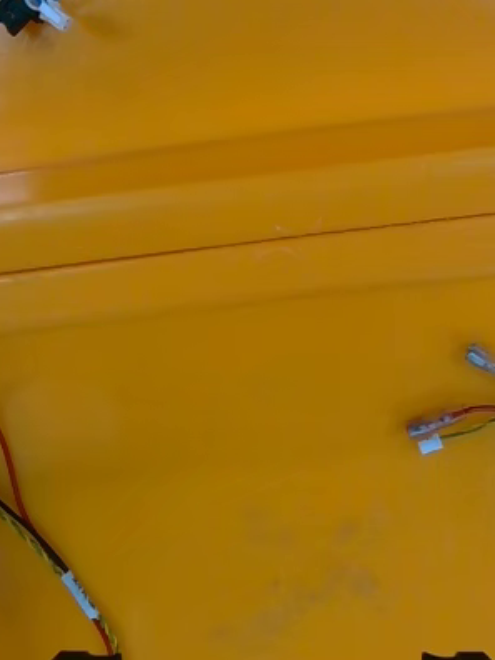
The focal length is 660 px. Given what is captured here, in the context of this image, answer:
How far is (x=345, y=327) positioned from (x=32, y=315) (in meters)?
0.11

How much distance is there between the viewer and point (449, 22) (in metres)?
0.20

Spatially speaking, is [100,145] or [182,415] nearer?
[100,145]

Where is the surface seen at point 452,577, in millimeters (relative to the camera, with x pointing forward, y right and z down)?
(262, 84, 101)

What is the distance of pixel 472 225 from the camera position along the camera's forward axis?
151 millimetres

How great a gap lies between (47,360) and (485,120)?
0.17 metres

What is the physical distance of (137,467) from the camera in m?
0.25

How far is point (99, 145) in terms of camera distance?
212mm

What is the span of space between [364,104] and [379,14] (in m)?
0.03

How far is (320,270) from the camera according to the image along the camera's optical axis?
156 mm

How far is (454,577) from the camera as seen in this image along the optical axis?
0.26 metres

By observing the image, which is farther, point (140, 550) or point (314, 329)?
point (140, 550)

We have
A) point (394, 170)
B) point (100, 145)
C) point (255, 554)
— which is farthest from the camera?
point (255, 554)

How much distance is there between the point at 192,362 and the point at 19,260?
0.290ft

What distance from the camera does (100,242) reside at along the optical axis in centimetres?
15.7

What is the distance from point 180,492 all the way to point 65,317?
11.3 centimetres

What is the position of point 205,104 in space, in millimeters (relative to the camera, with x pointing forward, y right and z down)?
(206, -13, -70)

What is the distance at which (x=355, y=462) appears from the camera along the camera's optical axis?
0.25m

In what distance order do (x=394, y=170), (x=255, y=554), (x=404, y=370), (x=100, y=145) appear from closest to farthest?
(x=394, y=170)
(x=100, y=145)
(x=404, y=370)
(x=255, y=554)

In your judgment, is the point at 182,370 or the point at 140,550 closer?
the point at 182,370

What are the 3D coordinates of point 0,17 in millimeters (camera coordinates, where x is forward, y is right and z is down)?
(194, -71, -90)

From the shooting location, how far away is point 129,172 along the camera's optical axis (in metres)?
0.18

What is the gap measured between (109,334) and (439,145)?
130 mm
